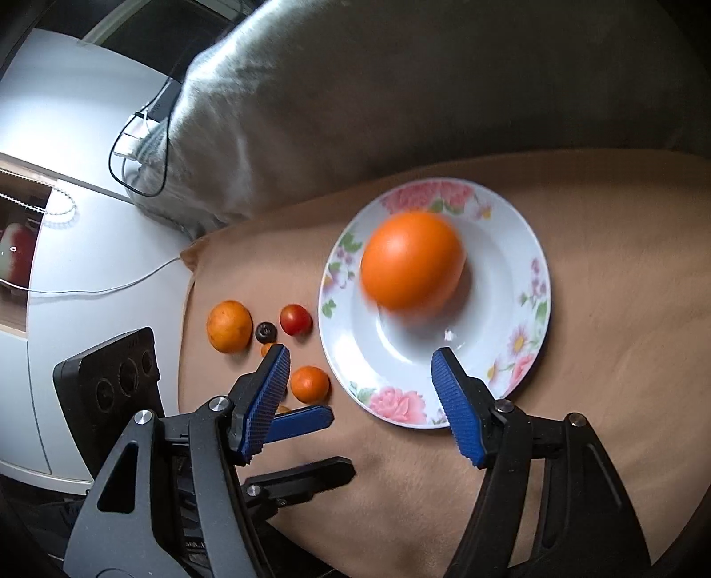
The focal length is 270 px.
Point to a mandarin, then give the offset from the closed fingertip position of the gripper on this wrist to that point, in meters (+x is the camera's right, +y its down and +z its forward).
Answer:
(310, 383), offset (-0.042, 0.053, 0.098)

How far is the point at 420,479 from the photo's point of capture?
0.169 metres

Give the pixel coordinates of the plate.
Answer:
(400, 407)

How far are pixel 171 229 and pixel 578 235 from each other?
61.9 centimetres

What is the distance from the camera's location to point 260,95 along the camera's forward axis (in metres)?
0.136

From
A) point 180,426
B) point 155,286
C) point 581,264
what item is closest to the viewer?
point 180,426

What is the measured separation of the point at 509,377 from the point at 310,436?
0.653 feet

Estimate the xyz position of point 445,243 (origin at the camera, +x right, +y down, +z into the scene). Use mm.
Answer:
(49, -21, 146)

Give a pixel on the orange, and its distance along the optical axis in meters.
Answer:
(411, 260), 0.145 meters

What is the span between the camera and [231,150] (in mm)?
203

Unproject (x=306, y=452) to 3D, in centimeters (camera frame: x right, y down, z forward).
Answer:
(-5.2, 17.5, 23.9)

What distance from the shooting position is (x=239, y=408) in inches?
2.88

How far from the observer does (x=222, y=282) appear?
0.412 meters

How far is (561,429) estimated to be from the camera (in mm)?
58

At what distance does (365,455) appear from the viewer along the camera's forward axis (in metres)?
0.202

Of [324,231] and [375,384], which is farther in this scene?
[324,231]

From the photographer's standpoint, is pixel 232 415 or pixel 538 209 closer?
pixel 232 415

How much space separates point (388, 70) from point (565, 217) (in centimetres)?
14.6

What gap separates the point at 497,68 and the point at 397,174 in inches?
5.12

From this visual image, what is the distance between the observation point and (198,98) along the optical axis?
14.7 cm
